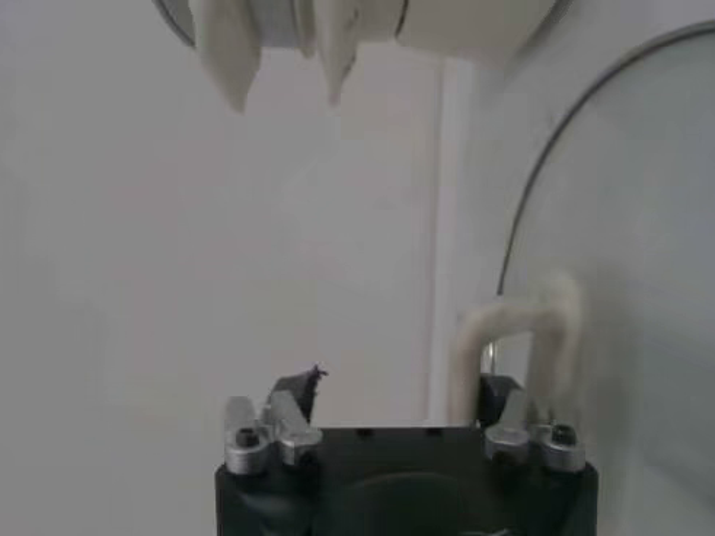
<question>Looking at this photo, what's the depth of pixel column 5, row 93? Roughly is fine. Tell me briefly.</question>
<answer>Roughly 525 millimeters.</answer>
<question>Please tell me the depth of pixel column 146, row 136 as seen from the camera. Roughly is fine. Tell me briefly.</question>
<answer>About 544 millimeters from the camera.</answer>
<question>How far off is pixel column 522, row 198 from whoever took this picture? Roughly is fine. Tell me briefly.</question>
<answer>310 millimeters, roughly.</answer>
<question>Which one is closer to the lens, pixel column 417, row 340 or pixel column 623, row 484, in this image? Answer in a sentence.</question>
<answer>Pixel column 623, row 484 is the nearer one.</answer>
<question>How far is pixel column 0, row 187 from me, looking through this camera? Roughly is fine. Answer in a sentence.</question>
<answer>It's roughly 522 millimeters from the lens.</answer>
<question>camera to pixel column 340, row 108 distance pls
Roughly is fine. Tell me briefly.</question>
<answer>Approximately 572 millimeters.</answer>
